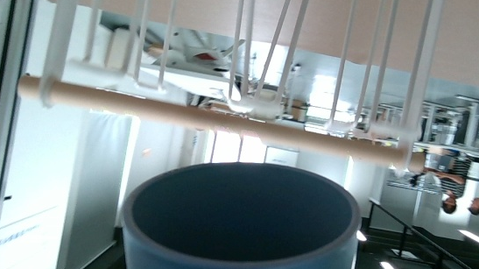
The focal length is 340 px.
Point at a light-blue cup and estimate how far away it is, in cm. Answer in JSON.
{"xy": [241, 250], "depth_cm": 14.2}
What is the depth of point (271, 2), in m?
0.453
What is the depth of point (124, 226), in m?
0.093
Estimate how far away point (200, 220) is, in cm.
13.4
